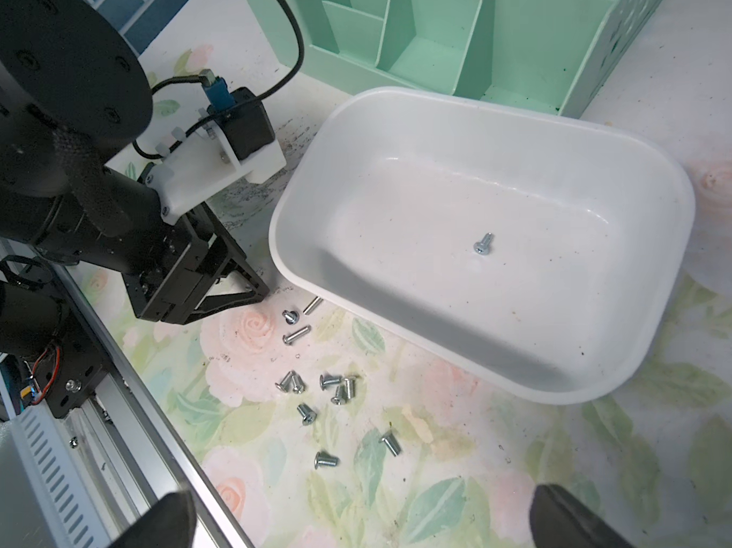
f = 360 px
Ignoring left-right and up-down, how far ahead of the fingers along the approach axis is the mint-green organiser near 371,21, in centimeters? About 32.3 cm along the axis.
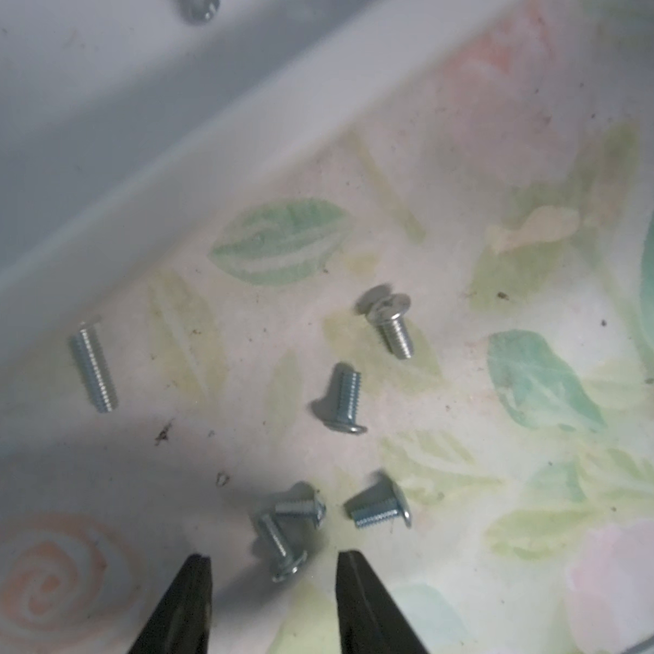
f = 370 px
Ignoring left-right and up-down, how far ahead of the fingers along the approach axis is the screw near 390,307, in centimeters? About 3.2 cm along the axis.
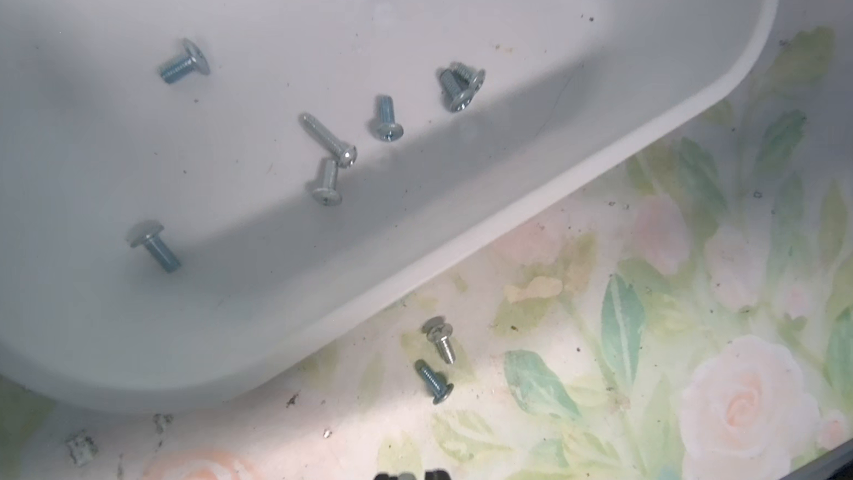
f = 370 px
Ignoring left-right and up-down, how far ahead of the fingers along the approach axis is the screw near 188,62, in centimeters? About 9.0 cm along the axis.
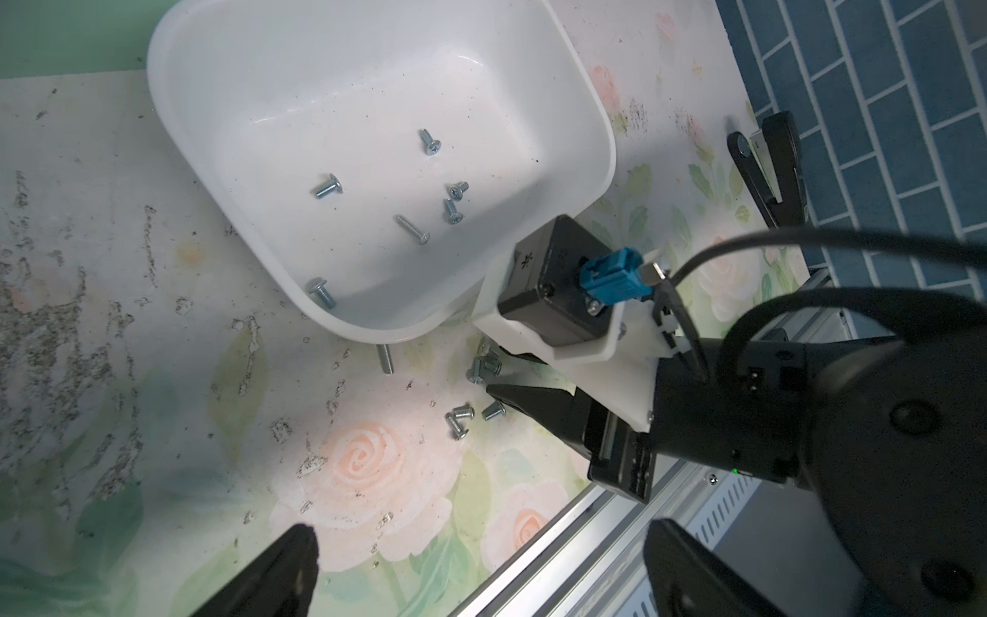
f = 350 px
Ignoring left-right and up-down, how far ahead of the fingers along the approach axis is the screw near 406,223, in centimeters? About 17.6 cm along the axis.
